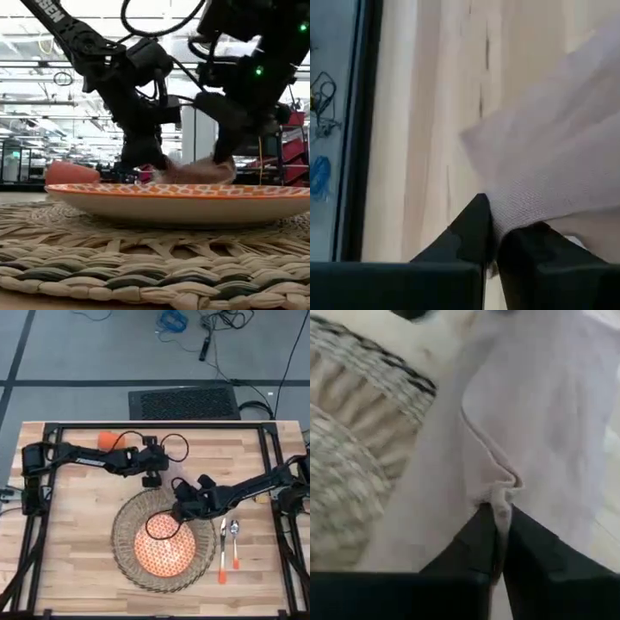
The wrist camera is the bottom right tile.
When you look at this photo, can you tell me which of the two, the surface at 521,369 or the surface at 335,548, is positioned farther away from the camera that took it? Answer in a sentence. Between the surface at 521,369 and the surface at 335,548, the object deeper in the scene is the surface at 521,369.
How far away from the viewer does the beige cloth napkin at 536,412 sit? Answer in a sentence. Relative to the camera, the beige cloth napkin at 536,412 sits at a depth of 7.9in.
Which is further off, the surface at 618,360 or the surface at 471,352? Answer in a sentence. Depth comparison of the surface at 618,360 and the surface at 471,352: the farther is the surface at 618,360.
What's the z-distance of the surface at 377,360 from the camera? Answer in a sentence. The distance from the camera to the surface at 377,360 is 7.7in.
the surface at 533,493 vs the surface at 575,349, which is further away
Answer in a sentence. Of the pair the surface at 533,493 and the surface at 575,349, the one farther out is the surface at 575,349.
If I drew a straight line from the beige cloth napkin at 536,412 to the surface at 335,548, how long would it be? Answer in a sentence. The segment joining the beige cloth napkin at 536,412 and the surface at 335,548 has a length of 6.1in.
